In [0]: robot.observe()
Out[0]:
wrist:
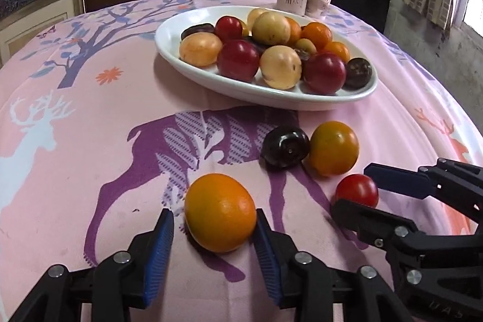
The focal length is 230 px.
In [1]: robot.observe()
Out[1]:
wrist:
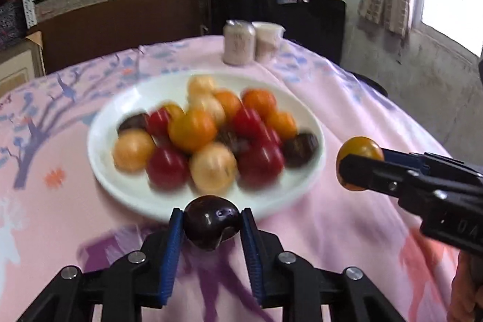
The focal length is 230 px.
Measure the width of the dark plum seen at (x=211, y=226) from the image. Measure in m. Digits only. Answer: 0.030
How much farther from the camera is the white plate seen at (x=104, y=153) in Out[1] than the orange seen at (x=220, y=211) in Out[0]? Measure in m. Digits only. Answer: 0.110
